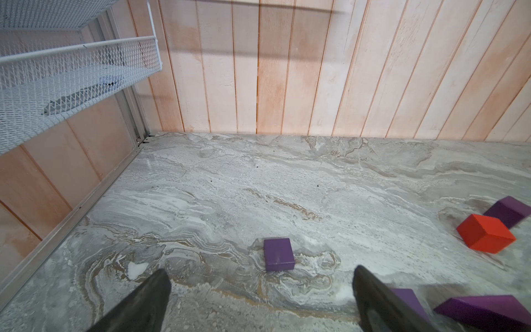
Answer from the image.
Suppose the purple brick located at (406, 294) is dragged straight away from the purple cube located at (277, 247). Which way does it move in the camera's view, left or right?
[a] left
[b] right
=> b
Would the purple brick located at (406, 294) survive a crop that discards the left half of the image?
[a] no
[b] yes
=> b
